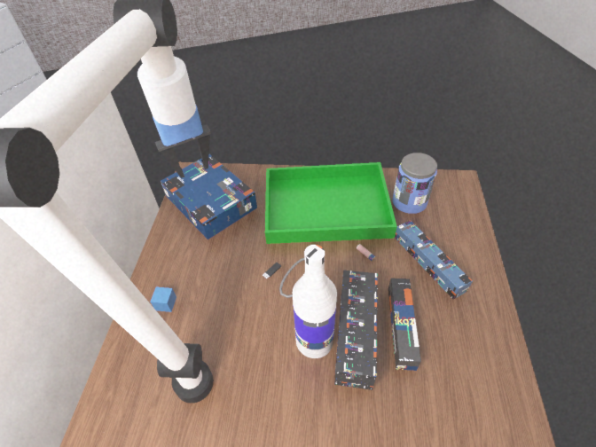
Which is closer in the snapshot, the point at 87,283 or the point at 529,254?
the point at 87,283

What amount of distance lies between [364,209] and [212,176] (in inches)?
16.24

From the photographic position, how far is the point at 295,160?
7.520 ft

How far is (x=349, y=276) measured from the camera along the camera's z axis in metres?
0.86

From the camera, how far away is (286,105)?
265.2cm

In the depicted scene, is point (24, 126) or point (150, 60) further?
point (150, 60)

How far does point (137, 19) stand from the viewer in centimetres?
47.1

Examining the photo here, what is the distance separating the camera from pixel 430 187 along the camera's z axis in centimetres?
100.0

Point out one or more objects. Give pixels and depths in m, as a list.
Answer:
- jar [414,183]: 0.976 m
- box [433,260]: 0.911 m
- tray [327,204]: 1.087 m
- block [163,299]: 0.869 m

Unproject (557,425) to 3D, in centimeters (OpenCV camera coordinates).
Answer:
(84.6, 66.0, 138.2)

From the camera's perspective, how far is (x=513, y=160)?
223.1 centimetres

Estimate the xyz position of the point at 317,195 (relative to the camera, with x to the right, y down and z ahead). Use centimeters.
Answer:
(5.1, -7.6, 111.0)

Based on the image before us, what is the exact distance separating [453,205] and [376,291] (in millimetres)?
388

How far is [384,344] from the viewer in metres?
0.83

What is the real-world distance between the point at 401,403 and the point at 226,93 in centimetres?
244.9

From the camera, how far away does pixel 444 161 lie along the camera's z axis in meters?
2.24

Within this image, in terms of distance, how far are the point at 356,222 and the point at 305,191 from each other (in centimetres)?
17.3

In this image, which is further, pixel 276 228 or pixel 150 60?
pixel 276 228
